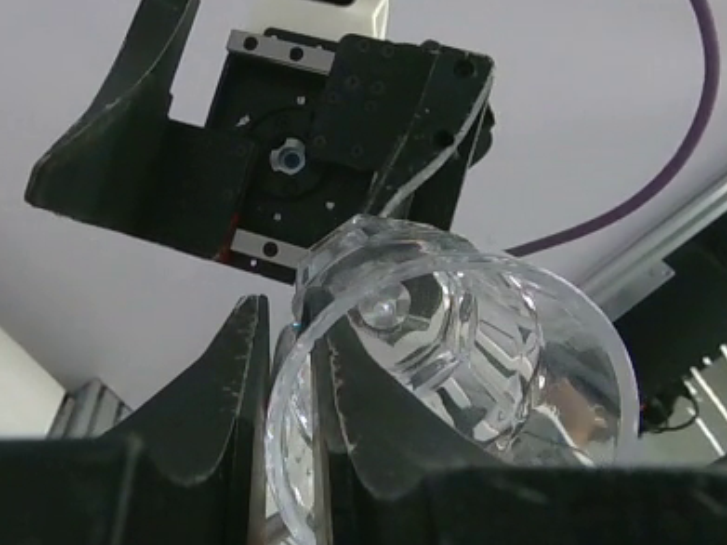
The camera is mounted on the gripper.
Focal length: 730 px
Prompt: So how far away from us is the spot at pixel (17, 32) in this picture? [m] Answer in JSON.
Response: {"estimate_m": 0.690}

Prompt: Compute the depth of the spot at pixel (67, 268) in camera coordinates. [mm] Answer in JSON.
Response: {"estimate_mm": 782}

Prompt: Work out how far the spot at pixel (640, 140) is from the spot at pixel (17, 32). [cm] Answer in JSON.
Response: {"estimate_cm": 69.3}

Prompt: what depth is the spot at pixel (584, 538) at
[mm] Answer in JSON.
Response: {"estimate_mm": 33}

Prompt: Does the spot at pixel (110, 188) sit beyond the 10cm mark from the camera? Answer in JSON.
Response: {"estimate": true}

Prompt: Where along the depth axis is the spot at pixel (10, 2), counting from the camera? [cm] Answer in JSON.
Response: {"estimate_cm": 67.9}

